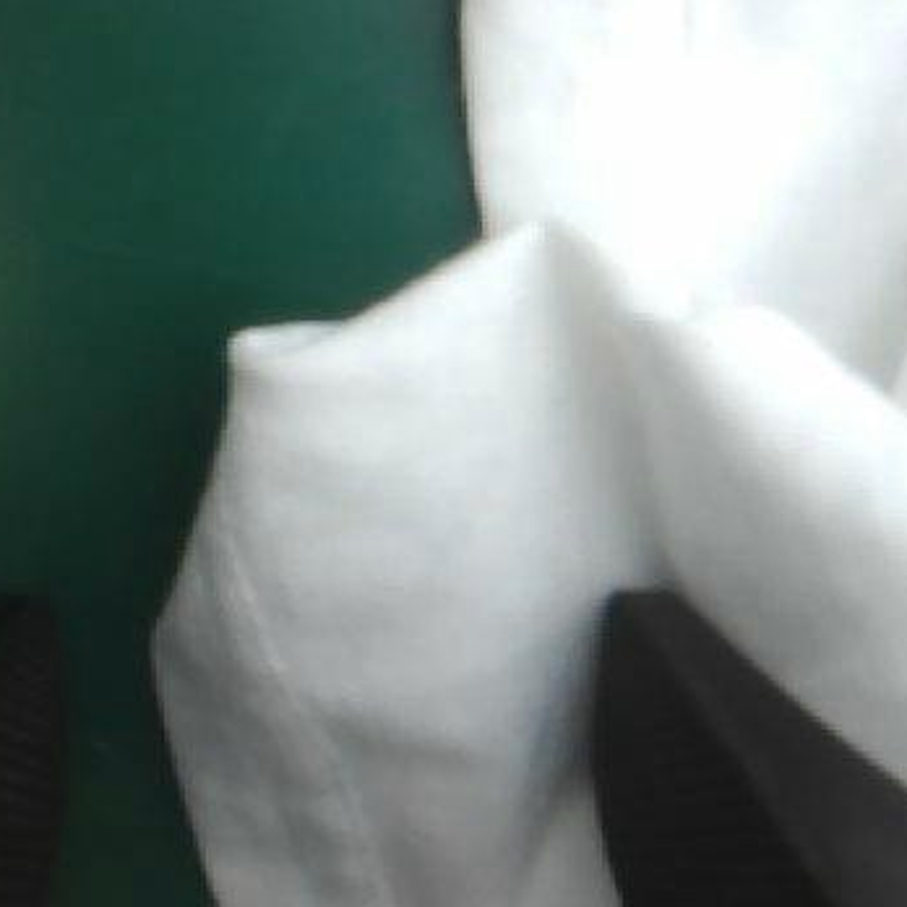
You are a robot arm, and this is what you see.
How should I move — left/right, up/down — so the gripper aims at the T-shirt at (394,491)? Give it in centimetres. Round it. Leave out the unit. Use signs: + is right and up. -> +0, +2
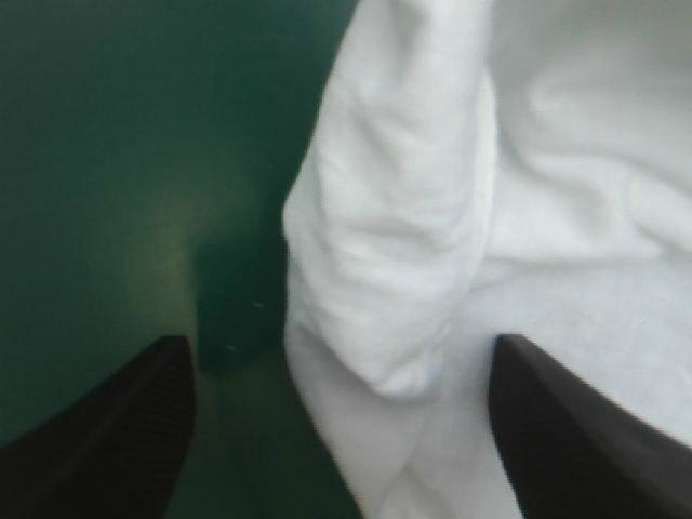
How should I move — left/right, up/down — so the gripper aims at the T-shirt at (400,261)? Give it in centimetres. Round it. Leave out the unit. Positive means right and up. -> +1, +4
